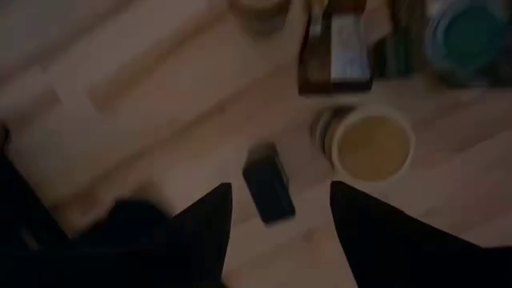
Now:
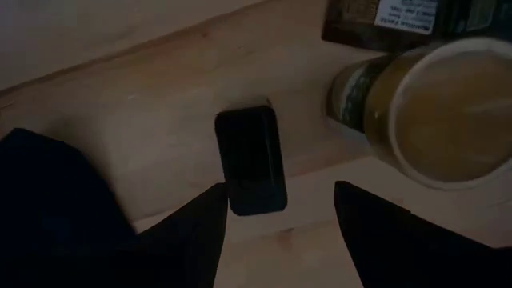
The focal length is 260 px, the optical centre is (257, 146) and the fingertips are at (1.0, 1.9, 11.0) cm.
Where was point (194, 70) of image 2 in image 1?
[221, 135]
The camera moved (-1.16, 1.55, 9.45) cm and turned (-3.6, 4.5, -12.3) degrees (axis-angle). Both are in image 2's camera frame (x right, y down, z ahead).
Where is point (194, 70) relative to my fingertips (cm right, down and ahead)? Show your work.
In image 1: (221, 135)
Lens distortion: small
Without the rotation = (221, 135) rotated by (3.6, -4.5, 12.3) degrees = (205, 109)
Disparity in y = 109 − 70 = 39 px
Pixels from centre = 109 − 146 = -37 px
Depth = (focal length × move down − pixels from centre × move ahead) ÷ disparity = (260 × 1.55 − (-37) × 9.45) ÷ 39 = (403 − (-349.65)) ÷ 39 = 752.65 ÷ 39 = 19.3 cm
Right of the camera = (x − centre x) × depth ÷ focal length = (194 − 257) × 19.3 ÷ 260 = -4.7 cm
Down from the camera = (y − centre y) × depth ÷ focal length = (70 − 146) × 19.3 ÷ 260 = -5.6 cm
From the fingertips = (right, down, depth) − fingertips = (-4.7, -5.6, 19.3) − (1.0, 1.9, 11.0) = (-5.7, -7.5, 8.3) cm
Between the fingers? no
